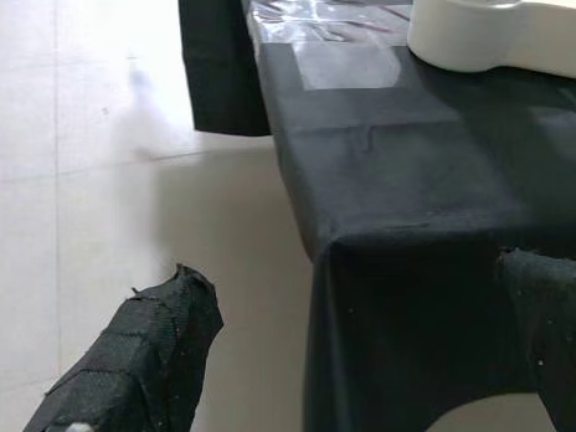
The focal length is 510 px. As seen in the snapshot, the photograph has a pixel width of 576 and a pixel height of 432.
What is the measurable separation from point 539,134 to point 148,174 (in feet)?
3.282

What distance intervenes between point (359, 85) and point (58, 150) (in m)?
1.083

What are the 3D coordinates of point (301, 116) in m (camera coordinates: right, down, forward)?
(0.006, -0.046, 0.231)

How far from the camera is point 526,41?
0.836 feet

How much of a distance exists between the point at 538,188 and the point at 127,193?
0.993m

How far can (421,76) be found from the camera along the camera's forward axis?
260 millimetres

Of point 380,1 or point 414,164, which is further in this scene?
point 380,1

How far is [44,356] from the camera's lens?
2.715 ft

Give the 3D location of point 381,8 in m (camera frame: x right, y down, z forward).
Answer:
(0.060, -0.133, 0.318)

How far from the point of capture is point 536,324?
86 millimetres

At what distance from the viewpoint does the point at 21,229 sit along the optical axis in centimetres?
101.4

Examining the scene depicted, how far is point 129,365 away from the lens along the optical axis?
69 mm

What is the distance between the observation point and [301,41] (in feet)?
0.935

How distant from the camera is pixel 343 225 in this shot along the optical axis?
7.04 inches

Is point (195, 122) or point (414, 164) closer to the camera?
point (414, 164)

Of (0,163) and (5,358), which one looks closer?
(5,358)

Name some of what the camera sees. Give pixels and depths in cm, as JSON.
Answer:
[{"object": "black cloth", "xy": [452, 178], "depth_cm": 20.5}]

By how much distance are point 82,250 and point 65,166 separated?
0.259 m
